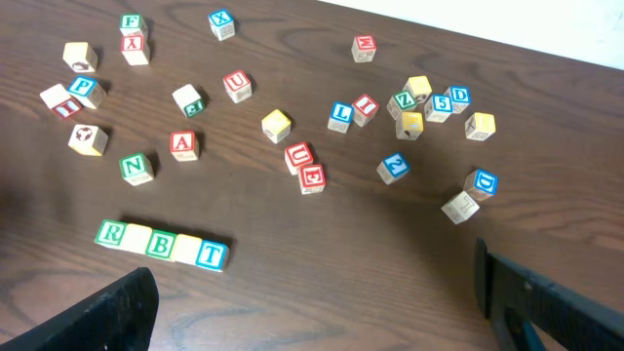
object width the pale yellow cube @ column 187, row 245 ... 30 millimetres
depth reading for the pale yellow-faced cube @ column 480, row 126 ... 473 millimetres
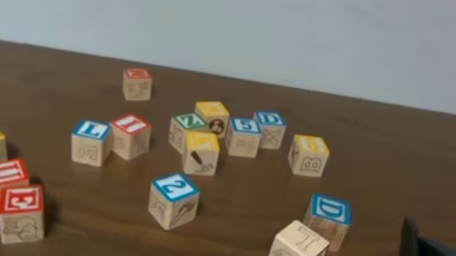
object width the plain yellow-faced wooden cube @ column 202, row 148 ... 34 millimetres
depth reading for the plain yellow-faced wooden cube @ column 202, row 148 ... 396 millimetres
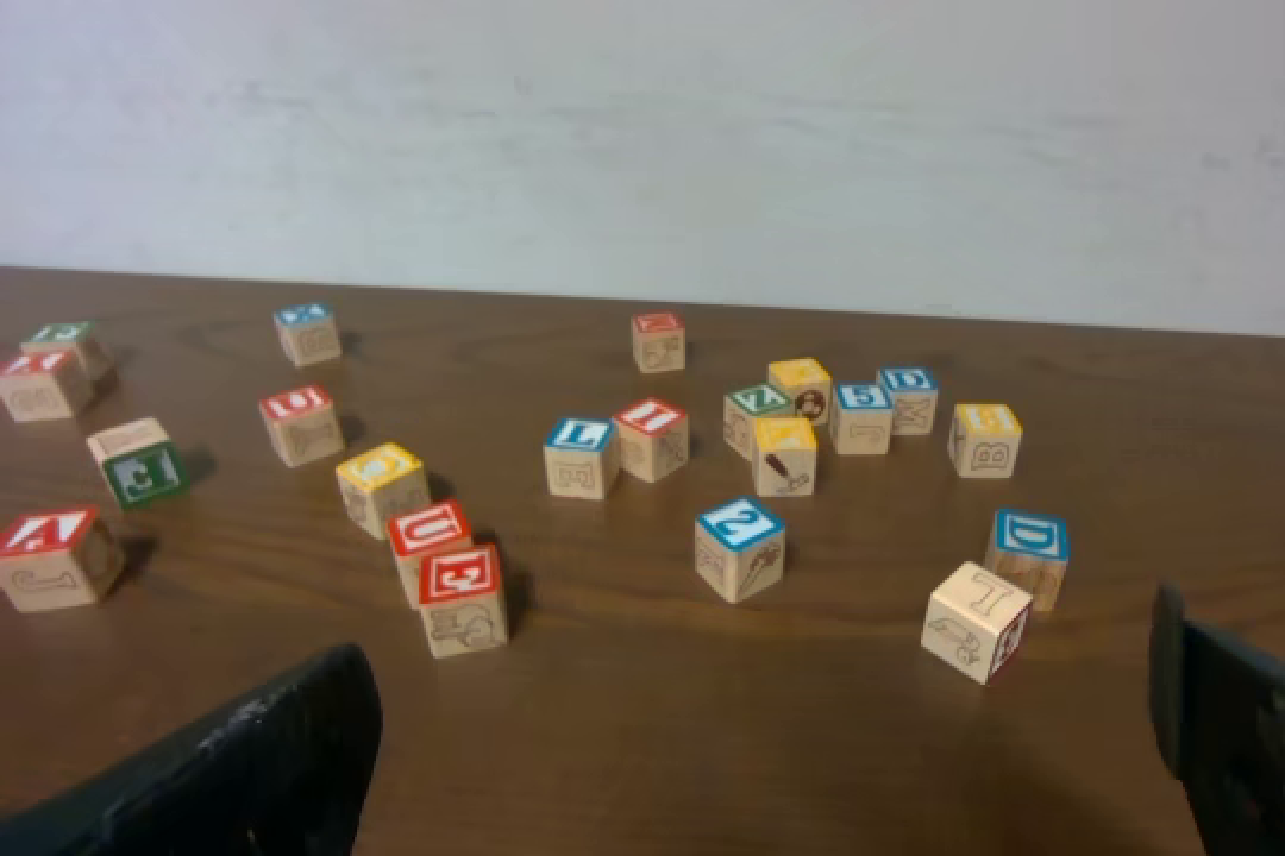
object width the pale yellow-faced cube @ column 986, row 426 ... 36 millimetres
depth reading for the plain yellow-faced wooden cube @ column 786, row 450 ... 394 millimetres
